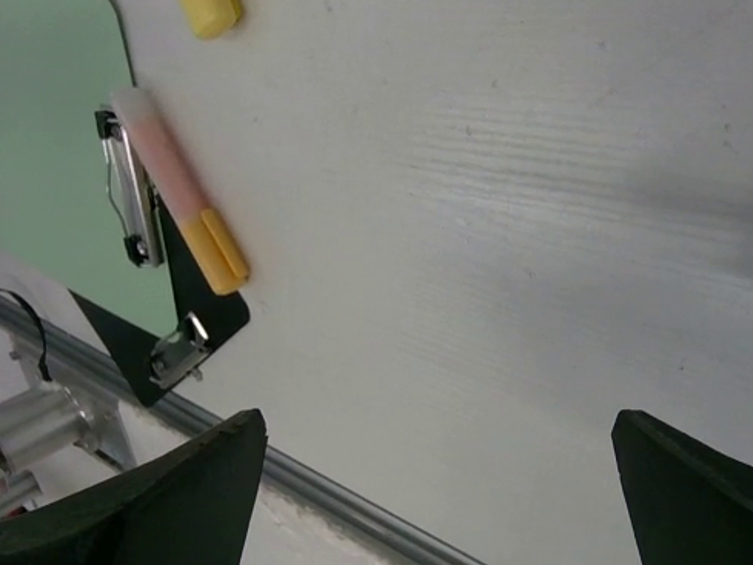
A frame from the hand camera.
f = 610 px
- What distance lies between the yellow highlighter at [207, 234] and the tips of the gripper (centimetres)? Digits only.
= 22.7
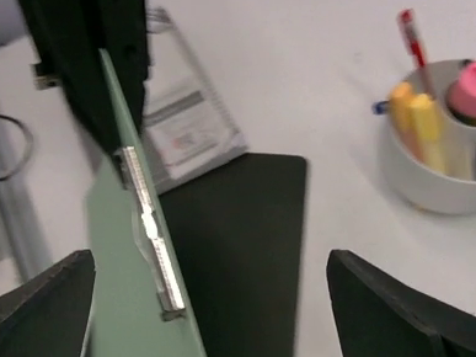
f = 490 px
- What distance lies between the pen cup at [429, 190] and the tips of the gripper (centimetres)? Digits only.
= 38.7
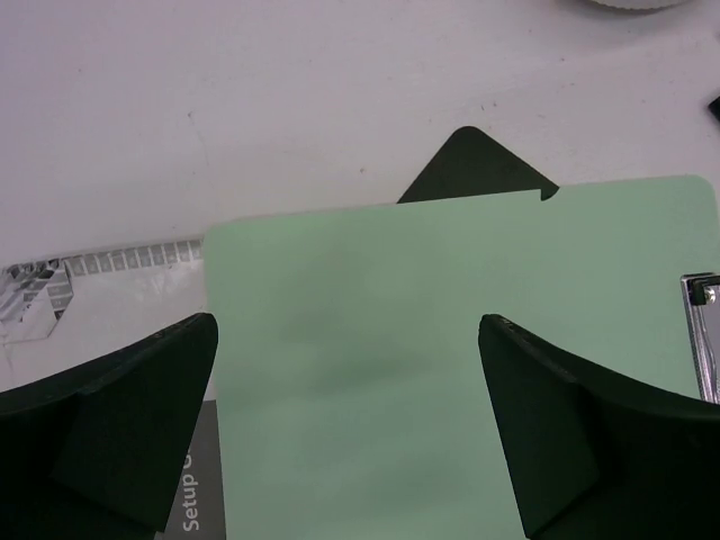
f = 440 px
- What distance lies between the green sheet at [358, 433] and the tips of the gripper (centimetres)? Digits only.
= 12.7
